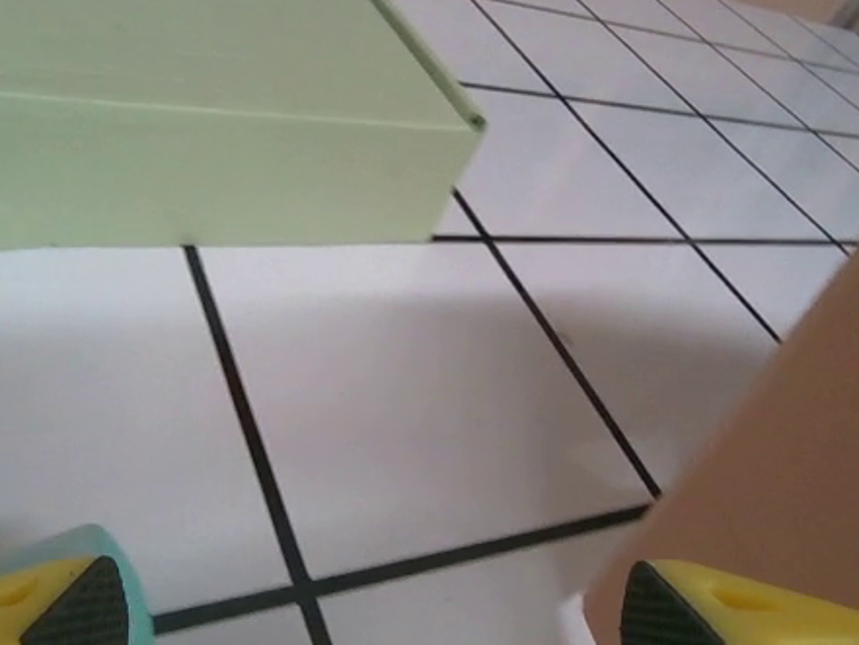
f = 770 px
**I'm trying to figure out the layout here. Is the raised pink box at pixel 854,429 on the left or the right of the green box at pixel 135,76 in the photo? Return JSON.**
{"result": "right"}

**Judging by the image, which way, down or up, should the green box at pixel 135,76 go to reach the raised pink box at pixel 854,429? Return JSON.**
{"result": "down"}

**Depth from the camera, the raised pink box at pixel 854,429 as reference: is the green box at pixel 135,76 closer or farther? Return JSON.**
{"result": "farther"}

